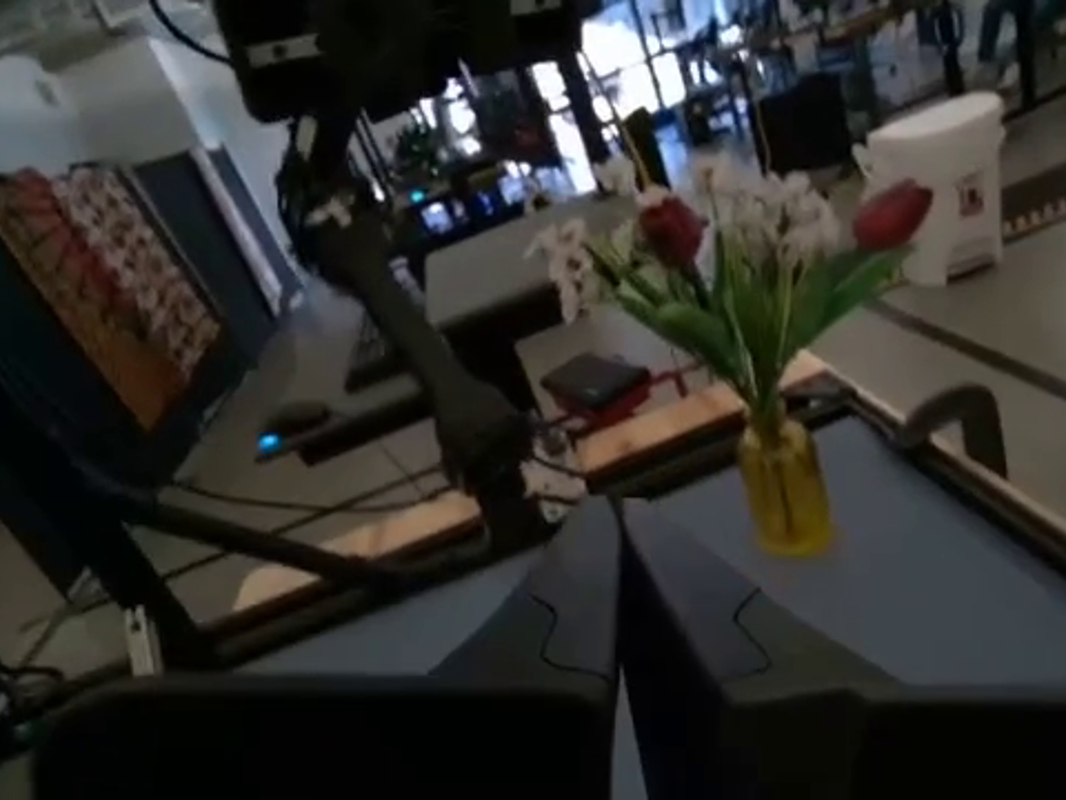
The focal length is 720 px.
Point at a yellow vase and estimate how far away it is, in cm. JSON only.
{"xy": [778, 463], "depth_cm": 56.6}
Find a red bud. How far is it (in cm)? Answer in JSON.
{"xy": [891, 214], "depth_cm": 41.1}
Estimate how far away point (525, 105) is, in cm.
105.2
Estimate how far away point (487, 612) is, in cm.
66.5
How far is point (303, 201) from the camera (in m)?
0.690
